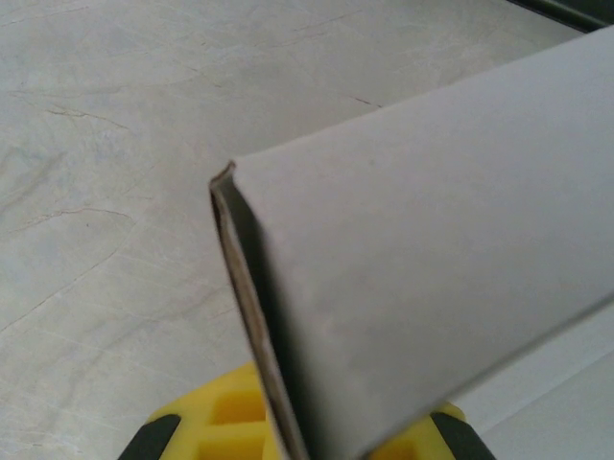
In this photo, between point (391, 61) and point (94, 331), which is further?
point (391, 61)

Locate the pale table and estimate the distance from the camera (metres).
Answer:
[96, 144], 0.229 metres

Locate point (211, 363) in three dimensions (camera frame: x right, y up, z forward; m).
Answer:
(-0.053, -0.078, 0.220)

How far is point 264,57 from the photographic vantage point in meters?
0.238

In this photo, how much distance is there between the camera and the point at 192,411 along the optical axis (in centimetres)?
6.4

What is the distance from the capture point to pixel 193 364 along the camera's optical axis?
0.220 m

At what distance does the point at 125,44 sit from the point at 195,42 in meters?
0.044

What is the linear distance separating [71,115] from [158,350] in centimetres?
15.3

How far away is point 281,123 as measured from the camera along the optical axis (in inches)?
9.24

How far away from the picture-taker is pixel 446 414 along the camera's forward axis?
0.064 metres

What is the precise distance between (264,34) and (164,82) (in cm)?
7.1

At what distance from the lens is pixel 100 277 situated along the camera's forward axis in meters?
0.222

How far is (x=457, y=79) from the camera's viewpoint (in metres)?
0.242

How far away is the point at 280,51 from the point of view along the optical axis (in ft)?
0.784

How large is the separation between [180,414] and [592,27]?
1.055 ft

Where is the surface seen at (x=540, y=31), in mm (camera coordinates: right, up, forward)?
(158, 133, 247)
